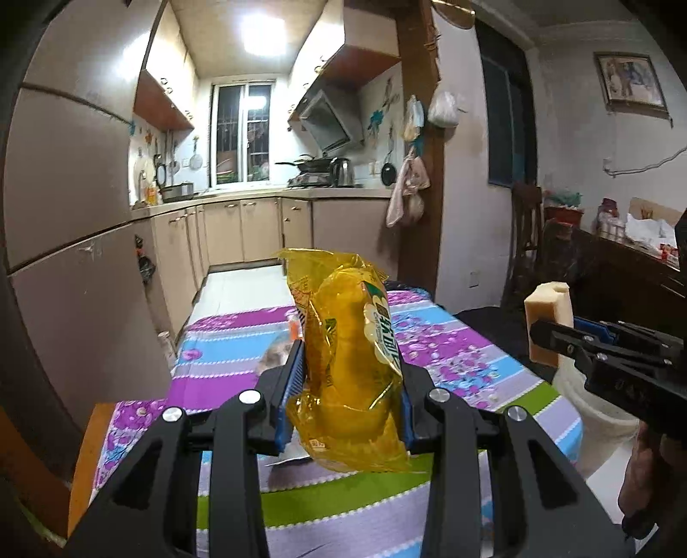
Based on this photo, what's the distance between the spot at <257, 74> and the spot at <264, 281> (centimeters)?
About 262.3 cm, straight-line.
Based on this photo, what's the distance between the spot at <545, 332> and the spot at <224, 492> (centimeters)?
About 17.5 cm, straight-line.
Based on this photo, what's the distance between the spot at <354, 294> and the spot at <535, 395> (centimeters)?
About 41.0 cm, straight-line.
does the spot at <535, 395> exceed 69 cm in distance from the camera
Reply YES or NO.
NO
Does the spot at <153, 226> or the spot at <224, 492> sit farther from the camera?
The spot at <153, 226>, I'd say.
